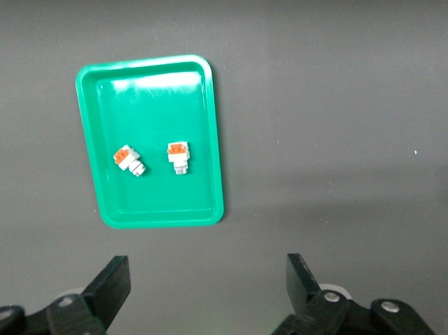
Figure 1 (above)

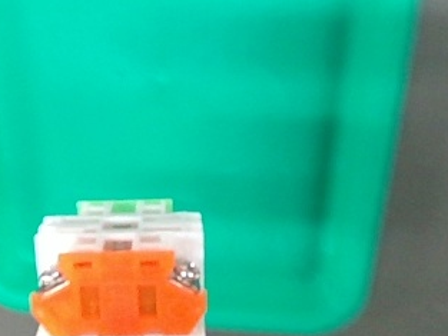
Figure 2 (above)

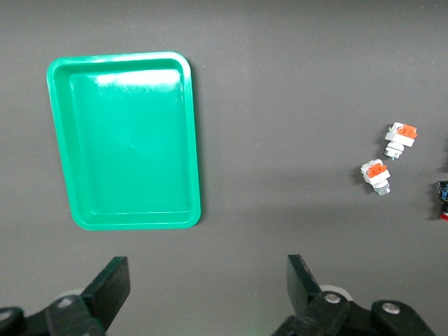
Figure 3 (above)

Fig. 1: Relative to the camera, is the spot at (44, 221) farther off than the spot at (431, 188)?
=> yes
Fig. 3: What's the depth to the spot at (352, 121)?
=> 509 millimeters
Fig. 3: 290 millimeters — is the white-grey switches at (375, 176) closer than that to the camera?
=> no
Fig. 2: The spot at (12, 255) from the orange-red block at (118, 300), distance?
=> 298 millimeters
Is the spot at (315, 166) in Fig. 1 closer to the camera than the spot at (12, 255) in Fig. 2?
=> no
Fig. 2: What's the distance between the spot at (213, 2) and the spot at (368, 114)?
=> 105 millimeters
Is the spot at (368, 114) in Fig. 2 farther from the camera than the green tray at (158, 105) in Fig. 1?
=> no
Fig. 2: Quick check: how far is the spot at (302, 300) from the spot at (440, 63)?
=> 171 millimeters
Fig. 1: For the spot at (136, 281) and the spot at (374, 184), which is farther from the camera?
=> the spot at (136, 281)
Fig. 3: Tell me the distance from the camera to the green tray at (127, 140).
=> 534 millimeters
